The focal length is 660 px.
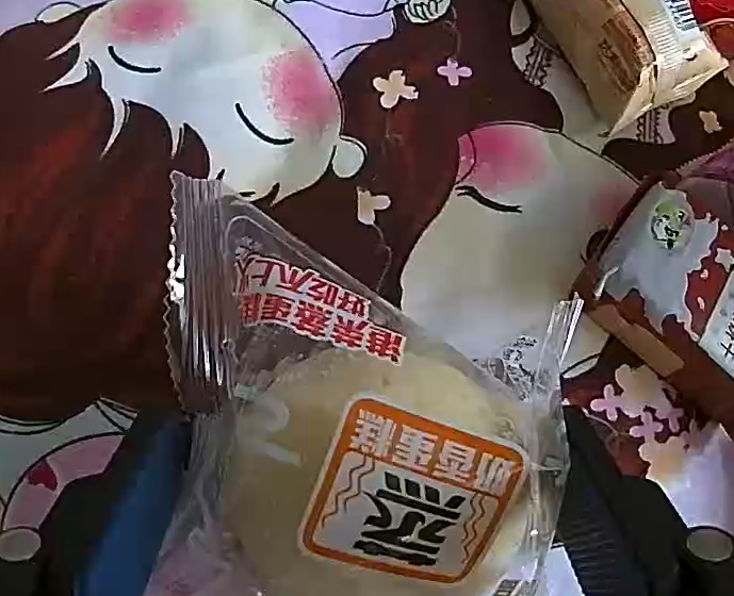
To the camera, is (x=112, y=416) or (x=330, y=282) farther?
(x=112, y=416)

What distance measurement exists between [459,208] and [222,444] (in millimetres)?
109

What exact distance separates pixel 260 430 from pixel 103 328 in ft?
0.249

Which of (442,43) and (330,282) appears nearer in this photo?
(330,282)

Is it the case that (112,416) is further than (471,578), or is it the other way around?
(112,416)

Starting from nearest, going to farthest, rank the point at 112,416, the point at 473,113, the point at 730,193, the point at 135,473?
the point at 135,473 → the point at 112,416 → the point at 730,193 → the point at 473,113

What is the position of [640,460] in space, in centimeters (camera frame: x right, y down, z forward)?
(7.2, 4.4, 16.0)

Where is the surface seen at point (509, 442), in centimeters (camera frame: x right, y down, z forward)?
(2.2, 2.2, 9.8)

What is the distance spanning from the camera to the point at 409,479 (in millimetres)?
94

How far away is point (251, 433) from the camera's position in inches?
3.70

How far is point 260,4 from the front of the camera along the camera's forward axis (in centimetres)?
18.9

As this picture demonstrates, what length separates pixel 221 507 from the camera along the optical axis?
98 mm

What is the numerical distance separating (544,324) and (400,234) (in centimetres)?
4.6

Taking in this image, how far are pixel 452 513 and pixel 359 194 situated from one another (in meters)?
0.106

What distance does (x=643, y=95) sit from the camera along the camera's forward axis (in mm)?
183

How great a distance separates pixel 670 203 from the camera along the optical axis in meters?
0.164

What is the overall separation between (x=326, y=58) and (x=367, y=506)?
0.143 m

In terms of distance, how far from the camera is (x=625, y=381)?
170 mm

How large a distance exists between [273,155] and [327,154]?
0.016m

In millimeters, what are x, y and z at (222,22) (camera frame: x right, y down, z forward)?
(-45, -84, 186)

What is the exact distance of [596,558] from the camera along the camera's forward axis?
8.9 centimetres

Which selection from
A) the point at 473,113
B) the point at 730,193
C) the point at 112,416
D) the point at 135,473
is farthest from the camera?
the point at 473,113

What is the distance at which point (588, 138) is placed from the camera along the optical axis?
0.196 meters
